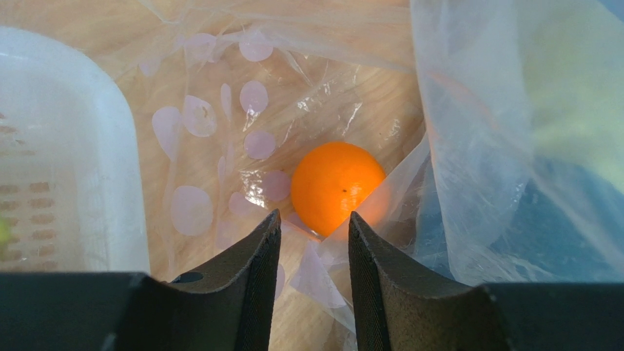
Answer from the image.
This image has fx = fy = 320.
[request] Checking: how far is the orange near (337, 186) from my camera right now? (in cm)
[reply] 22.1 cm
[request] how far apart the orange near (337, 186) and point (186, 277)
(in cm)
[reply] 15.5 cm
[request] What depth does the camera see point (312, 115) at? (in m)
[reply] 0.289 m
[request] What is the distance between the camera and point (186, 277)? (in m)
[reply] 0.074 m
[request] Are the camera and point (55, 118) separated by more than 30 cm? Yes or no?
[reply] No
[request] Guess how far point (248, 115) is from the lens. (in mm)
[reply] 261 mm
